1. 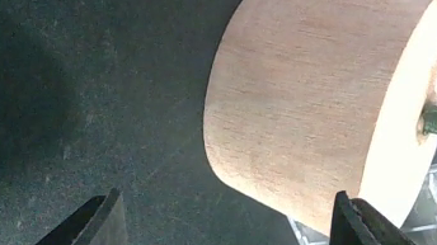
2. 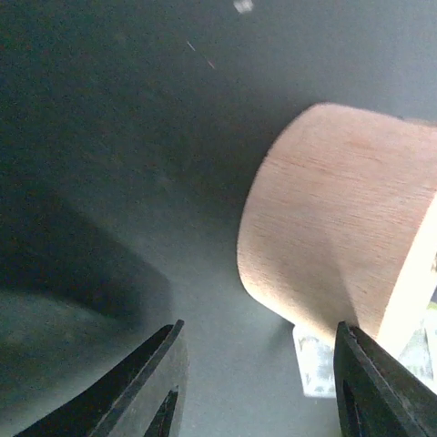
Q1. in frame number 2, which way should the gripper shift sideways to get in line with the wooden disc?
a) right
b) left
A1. a)

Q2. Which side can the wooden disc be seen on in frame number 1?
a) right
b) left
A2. a)

